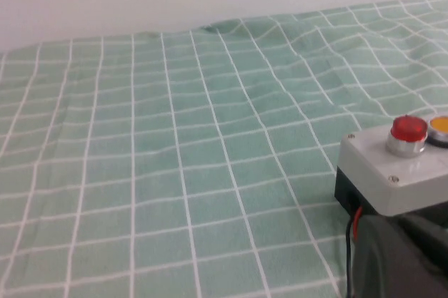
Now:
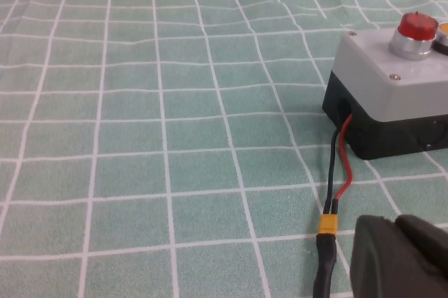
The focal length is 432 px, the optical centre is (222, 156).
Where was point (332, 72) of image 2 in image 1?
[338, 167]
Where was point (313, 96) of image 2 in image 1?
[325, 185]
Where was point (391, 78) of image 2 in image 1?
[390, 180]
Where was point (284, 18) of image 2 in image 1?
[291, 108]
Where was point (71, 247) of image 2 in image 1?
out of view
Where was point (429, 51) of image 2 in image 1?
[423, 148]
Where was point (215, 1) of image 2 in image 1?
[226, 98]
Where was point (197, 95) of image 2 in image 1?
[218, 197]
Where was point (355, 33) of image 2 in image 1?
[353, 135]
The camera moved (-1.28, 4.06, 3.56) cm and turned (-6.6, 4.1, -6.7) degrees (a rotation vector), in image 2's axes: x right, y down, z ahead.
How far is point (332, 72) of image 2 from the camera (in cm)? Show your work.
Same point in image 1: (338, 167)
Lens distortion: small
Corrected for the turn = (338, 167) rotated by (6.6, -4.1, 6.7) degrees = (307, 129)
Disparity in y = 129 − 72 = 57 px
Pixels from centre = 129 − 156 = -27 px
Depth = (focal length × move down − pixels from centre × move ahead) ÷ disparity = (432 × 4.06 − (-27) × 3.56) ÷ 57 = (1753.92 − (-96.12)) ÷ 57 = 1850.04 ÷ 57 = 32.5 cm
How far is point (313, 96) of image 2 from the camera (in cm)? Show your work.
Same point in image 1: (325, 185)
Lens distortion: small
Corrected for the turn = (325, 185) rotated by (6.6, -4.1, 6.7) degrees = (292, 145)
Disparity in y = 145 − 96 = 49 px
Pixels from centre = 145 − 156 = -11 px
Depth = (focal length × move down − pixels from centre × move ahead) ÷ disparity = (432 × 4.06 − (-11) × 3.56) ÷ 49 = (1753.92 − (-39.16)) ÷ 49 = 1793.08 ÷ 49 = 36.6 cm
